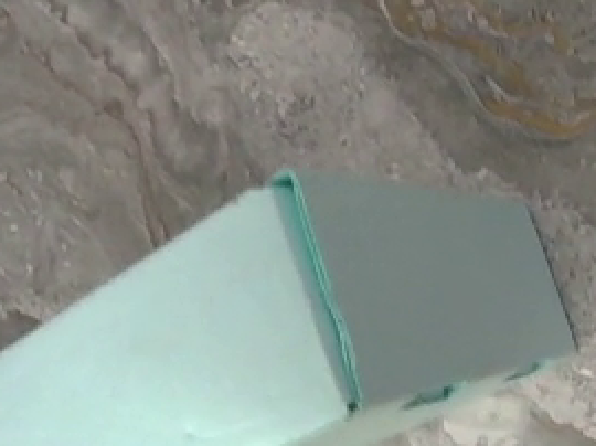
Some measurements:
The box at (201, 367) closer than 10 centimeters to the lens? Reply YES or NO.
NO

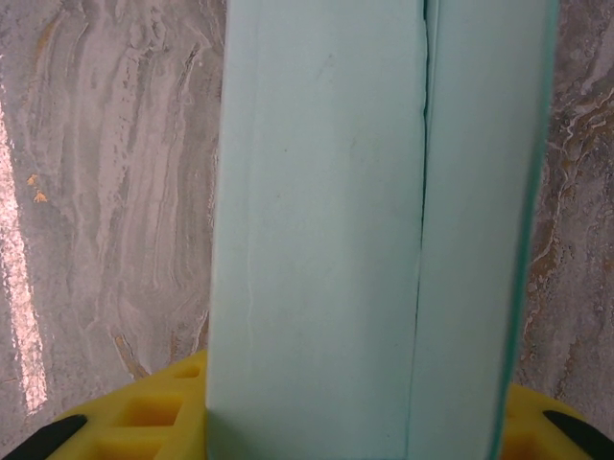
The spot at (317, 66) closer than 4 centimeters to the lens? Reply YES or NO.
NO

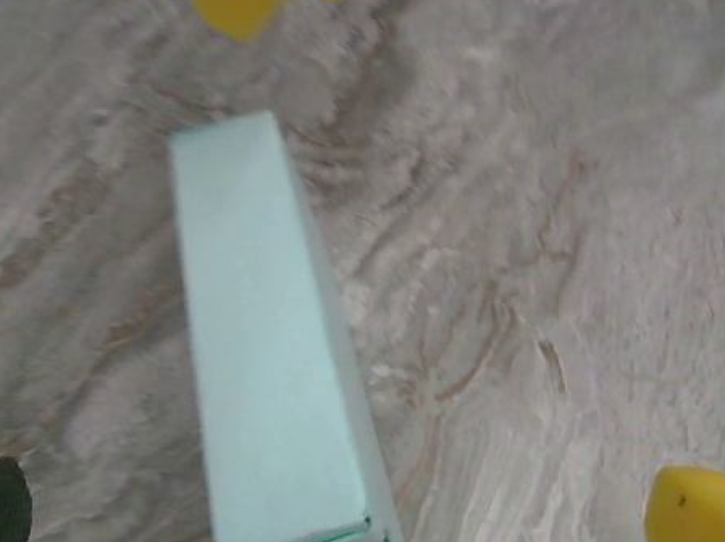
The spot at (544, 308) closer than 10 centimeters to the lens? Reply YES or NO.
NO

